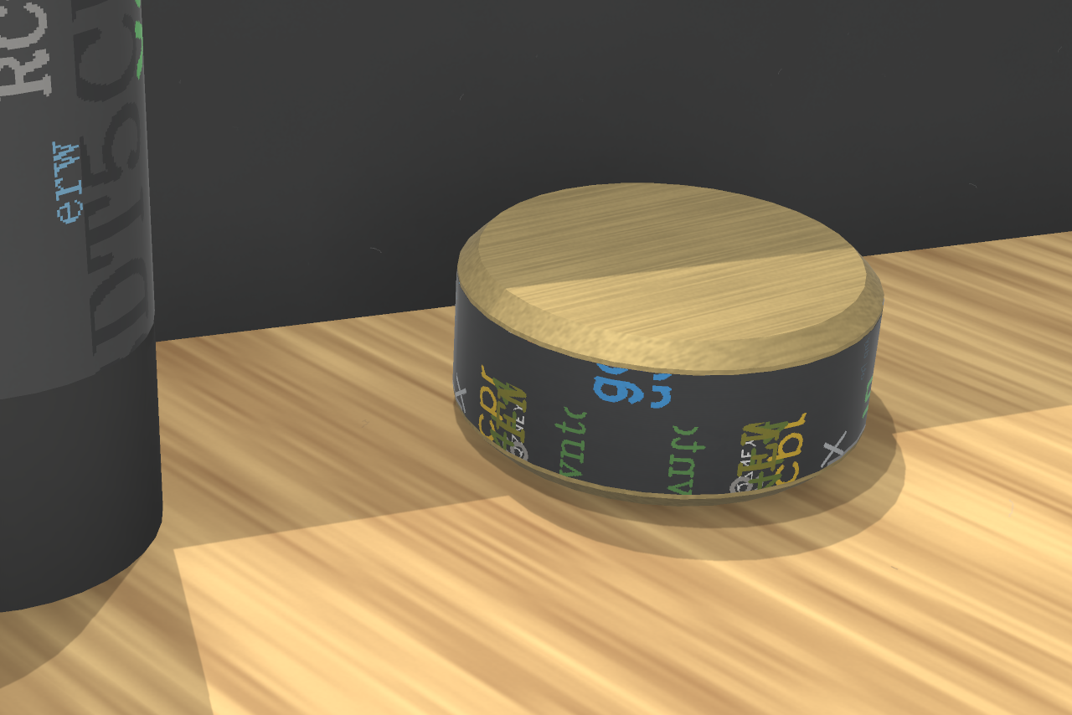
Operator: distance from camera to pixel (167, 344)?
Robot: 40.1 cm
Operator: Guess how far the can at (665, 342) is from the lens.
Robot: 33.6 cm
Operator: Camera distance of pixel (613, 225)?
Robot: 38.2 cm
